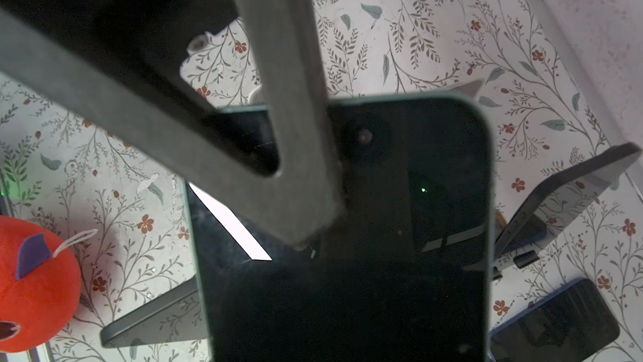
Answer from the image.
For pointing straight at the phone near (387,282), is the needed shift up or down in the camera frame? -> Nudge it up.
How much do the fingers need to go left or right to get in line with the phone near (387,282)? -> For the phone near (387,282): 9 millimetres right.
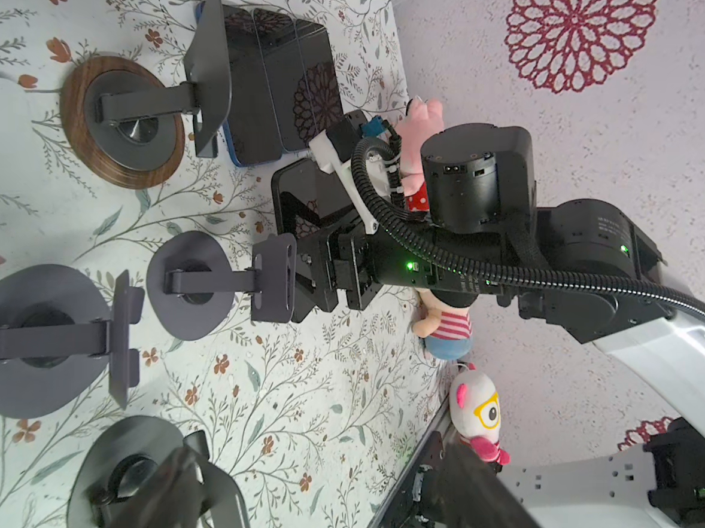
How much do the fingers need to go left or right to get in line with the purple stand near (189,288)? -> For the purple stand near (189,288): 103 millimetres left.
